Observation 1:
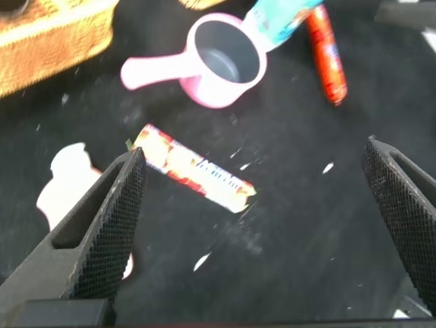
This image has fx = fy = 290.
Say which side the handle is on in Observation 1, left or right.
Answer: left
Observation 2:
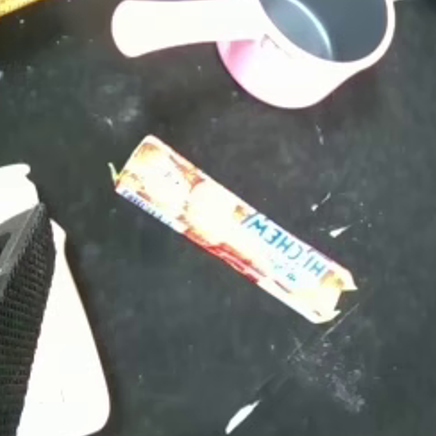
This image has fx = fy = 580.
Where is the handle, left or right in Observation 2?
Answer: left
